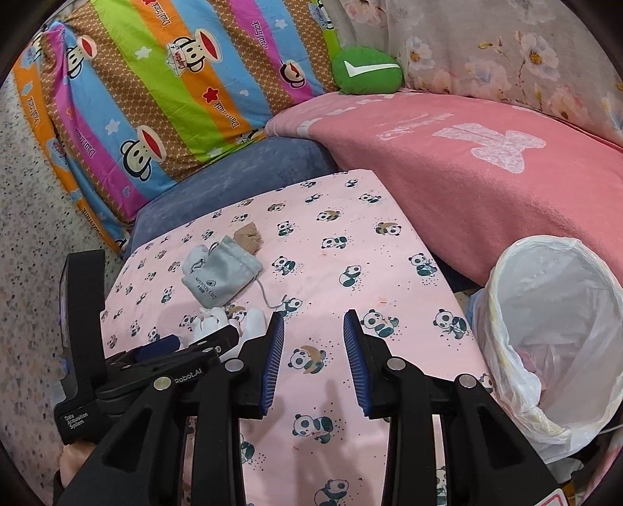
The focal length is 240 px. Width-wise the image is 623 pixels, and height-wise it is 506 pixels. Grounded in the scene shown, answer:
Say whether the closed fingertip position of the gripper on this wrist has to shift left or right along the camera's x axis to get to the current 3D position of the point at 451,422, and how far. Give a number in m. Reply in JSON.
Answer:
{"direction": "right", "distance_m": 0.046}

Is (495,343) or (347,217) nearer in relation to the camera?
(495,343)

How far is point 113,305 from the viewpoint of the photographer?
0.39 meters

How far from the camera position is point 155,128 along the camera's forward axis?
67.9cm

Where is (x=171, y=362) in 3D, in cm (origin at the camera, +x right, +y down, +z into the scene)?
(-8.4, 6.0, 11.6)

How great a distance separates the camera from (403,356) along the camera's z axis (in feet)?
0.62

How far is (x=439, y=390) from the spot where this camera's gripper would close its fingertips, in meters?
0.07

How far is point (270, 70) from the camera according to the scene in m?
0.79

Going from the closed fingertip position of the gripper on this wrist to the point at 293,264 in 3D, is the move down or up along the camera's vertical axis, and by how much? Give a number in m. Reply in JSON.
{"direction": "up", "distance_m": 0.034}

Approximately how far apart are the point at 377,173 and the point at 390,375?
1.741 feet

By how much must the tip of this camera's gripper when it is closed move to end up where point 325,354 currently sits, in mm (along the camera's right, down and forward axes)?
(10, 49, 86)

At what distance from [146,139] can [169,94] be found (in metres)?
0.20

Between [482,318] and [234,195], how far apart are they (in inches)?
25.89

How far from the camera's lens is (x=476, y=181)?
304 millimetres

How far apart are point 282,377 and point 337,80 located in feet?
4.20

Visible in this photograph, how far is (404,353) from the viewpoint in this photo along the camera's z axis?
0.19 meters

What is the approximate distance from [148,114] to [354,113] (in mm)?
759

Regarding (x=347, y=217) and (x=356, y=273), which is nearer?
(x=356, y=273)

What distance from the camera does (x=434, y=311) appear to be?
0.21m

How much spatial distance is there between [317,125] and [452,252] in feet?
1.82

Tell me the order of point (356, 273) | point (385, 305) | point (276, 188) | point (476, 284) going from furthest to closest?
point (276, 188) → point (476, 284) → point (356, 273) → point (385, 305)

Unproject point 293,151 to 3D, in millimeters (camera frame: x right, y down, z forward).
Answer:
(-64, -354, 718)

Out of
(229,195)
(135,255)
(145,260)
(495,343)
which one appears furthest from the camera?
(229,195)

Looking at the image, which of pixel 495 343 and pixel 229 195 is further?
pixel 229 195

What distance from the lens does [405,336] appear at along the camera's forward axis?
0.663ft

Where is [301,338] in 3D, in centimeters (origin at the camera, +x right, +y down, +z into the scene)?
(-1.2, 7.6, 23.4)

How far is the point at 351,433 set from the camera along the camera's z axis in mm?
156
